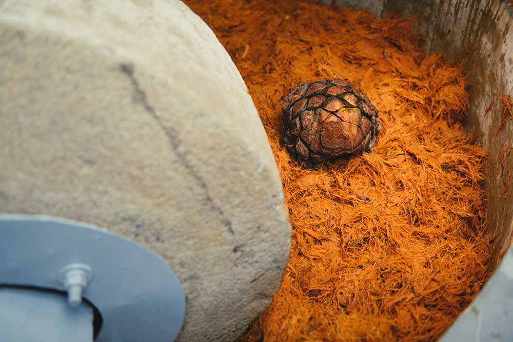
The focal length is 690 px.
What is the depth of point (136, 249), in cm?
130.0
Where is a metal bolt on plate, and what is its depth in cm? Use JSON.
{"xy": [75, 281], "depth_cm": 129.1}
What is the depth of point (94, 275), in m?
1.321
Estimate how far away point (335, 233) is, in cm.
170.9
